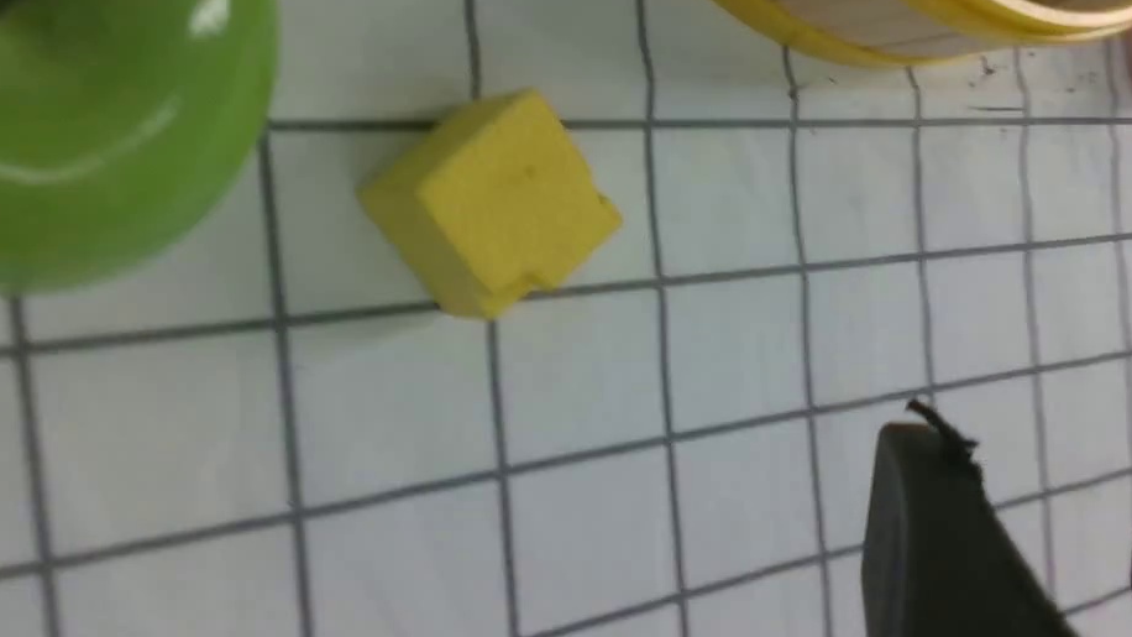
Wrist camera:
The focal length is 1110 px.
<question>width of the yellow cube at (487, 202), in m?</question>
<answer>0.046 m</answer>
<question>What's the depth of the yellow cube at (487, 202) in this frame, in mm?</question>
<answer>218 mm</answer>
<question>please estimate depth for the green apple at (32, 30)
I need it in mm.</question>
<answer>147 mm</answer>
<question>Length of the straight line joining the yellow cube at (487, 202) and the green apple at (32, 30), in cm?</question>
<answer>9.0 cm</answer>
